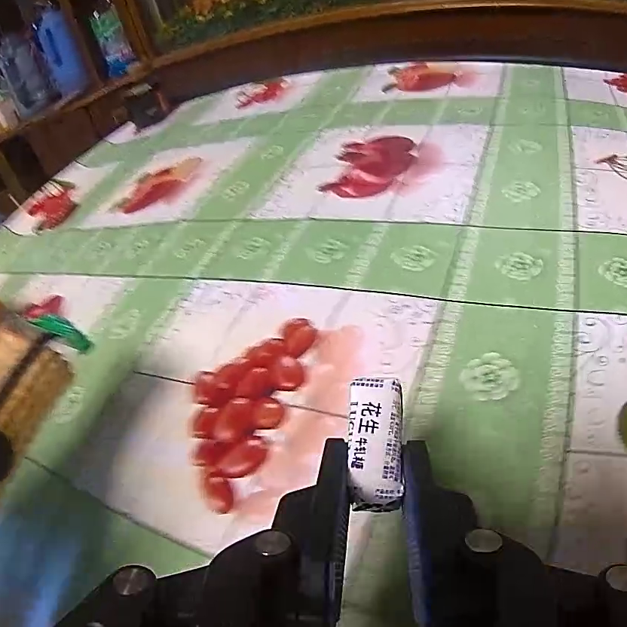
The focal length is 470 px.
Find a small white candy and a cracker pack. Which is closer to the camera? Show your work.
Small white candy: at (378, 441), depth ≈ 10.8 cm
Cracker pack: at (13, 373), depth ≈ 13.5 cm
Depths: 10.8 < 13.5
Answer: small white candy
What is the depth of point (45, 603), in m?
0.136
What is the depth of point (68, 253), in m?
0.329
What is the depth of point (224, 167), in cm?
36.0
